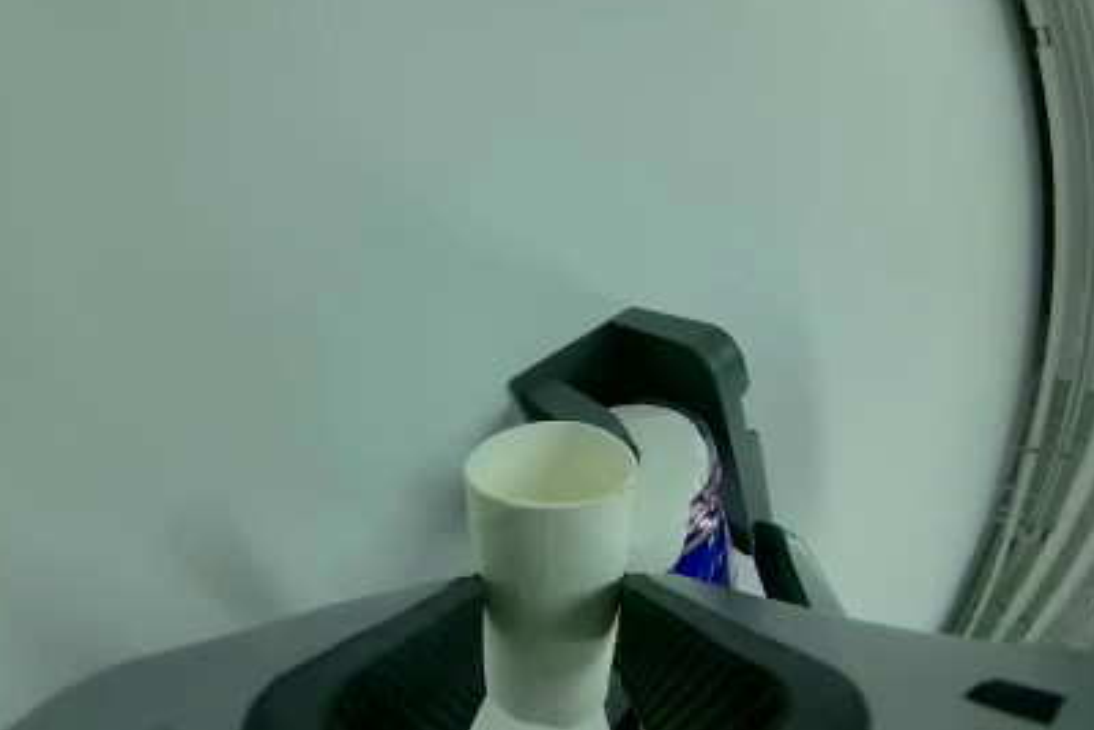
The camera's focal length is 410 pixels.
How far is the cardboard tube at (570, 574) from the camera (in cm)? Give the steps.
True span ≈ 3.4 cm
Edge pixels: (479, 574), (622, 574)
Span in the image = 622 - 479 = 143 px
Depth = focal length · true span / span in the image = 410 · 3.4 / 143 = 9.7 cm
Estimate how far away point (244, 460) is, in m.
0.204
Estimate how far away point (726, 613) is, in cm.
6.9
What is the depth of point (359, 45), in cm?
16.9
